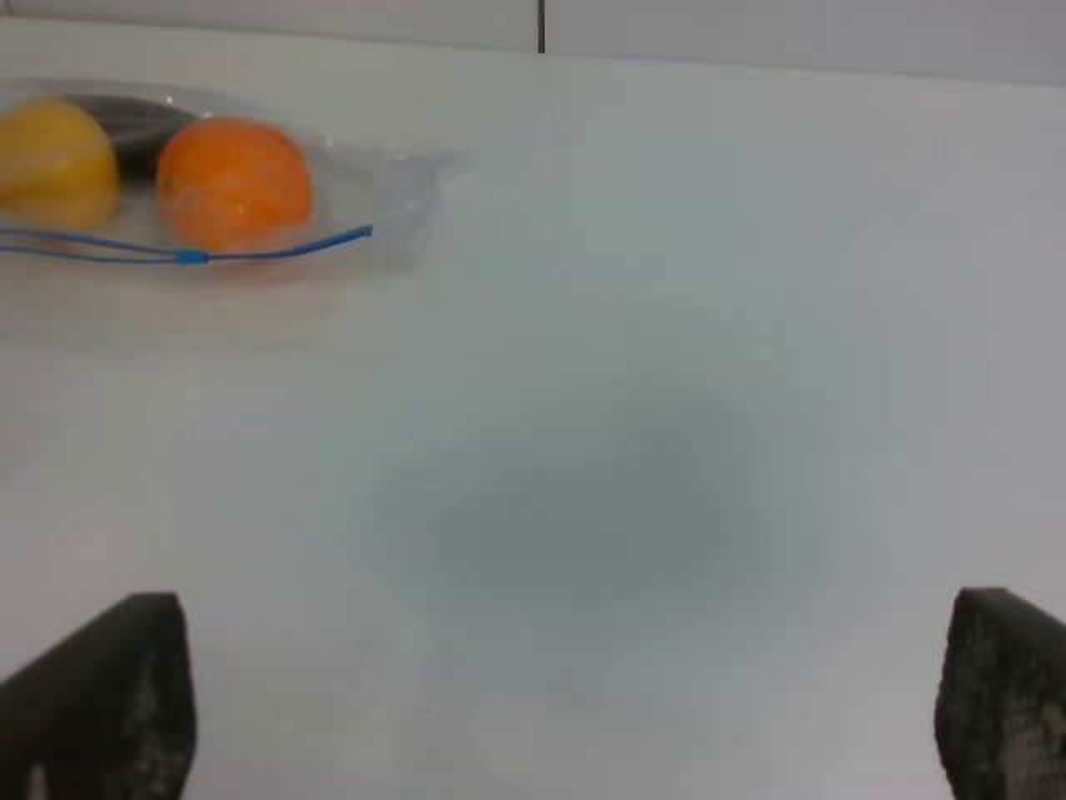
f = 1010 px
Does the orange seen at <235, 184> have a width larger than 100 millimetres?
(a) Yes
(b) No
b
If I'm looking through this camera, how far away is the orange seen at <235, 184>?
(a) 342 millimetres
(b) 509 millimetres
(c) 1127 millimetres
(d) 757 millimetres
b
